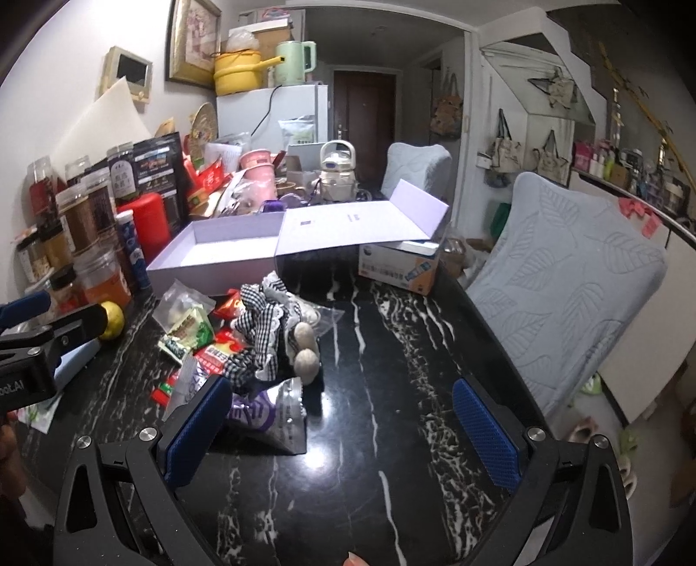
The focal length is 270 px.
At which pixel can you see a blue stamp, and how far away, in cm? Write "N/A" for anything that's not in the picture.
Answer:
N/A
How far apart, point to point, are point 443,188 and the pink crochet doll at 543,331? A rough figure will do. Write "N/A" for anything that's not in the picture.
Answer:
N/A
Okay, point 440,284 versus point 359,116: which one's closer to the camera?
Answer:
Of the two, point 440,284 and point 359,116, the one nearest the camera is point 440,284.
What's the distance from my viewpoint to point 436,328? A rough figure will do.
Answer:
The camera sees point 436,328 at a depth of 33 centimetres.
What is the depth value of the box lid at 360,227? A rough figure will do. Write "N/A" for anything that's not in the picture.
Answer:
The depth of the box lid at 360,227 is 41 centimetres.
At which pixel can you see a small carton, and how far away, in cm? Write "N/A" for anything that's not in the picture.
Answer:
398,265, 39 centimetres
